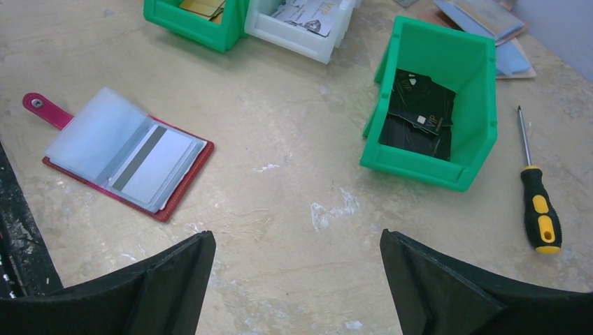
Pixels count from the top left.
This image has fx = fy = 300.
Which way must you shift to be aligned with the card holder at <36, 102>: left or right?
Left

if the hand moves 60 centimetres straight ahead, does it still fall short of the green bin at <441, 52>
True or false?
False

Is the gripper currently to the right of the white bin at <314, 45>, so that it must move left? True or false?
False

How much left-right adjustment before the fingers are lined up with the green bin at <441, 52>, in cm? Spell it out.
Right: eighteen centimetres

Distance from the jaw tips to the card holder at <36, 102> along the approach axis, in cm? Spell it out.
Twenty centimetres

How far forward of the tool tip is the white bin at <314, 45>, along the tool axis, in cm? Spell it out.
Thirty centimetres

